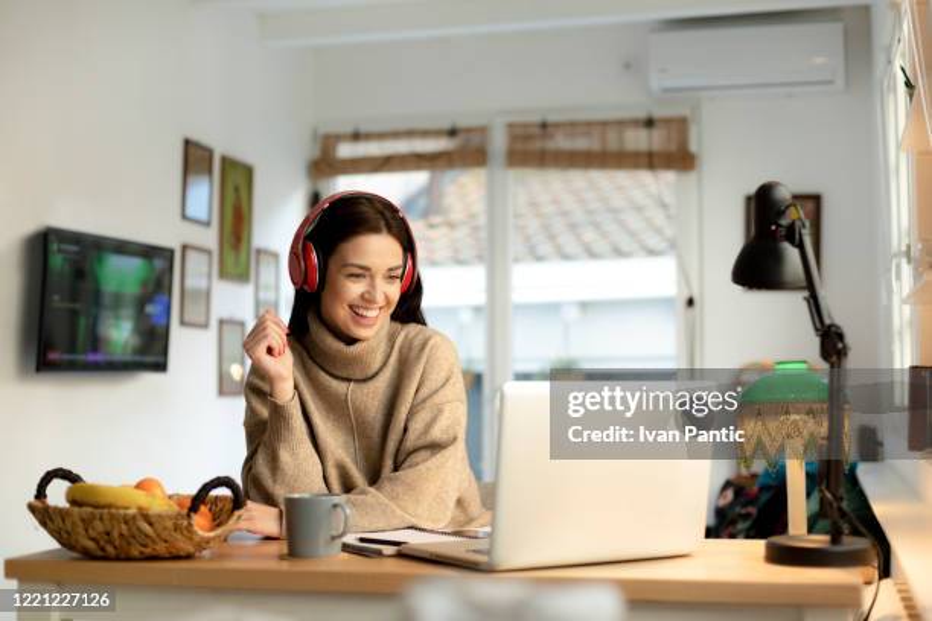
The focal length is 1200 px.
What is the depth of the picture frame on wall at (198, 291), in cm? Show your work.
Opposite edges: (197, 246), (194, 328)
Real size ~ 34.0 cm
Apparent size = sqrt((197 - 194)**2 + (328 - 246)**2) = 82 px
Distance = focal length * real size / apparent size = 1200 * 34.0 / 82 = 497.6 cm
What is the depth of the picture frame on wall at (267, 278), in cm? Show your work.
Opposite edges: (260, 247), (260, 315)
Real size ~ 32.3 cm
Apparent size = 315 - 247 = 68 px
Distance = focal length * real size / apparent size = 1200 * 32.3 / 68 = 570.0 cm
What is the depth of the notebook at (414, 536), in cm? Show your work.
Opposite edges: (342, 547), (490, 533)
Real size ~ 21.5 cm
Apparent size = sqrt((490 - 342)**2 + (547 - 533)**2) = 149 px
Distance = focal length * real size / apparent size = 1200 * 21.5 / 149 = 173.2 cm
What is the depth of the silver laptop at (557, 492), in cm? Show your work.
Opposite edges: (405, 546), (699, 544)
Real size ~ 37.1 cm
Apparent size = sqrt((699 - 405)**2 + (546 - 544)**2) = 294 px
Distance = focal length * real size / apparent size = 1200 * 37.1 / 294 = 151.4 cm
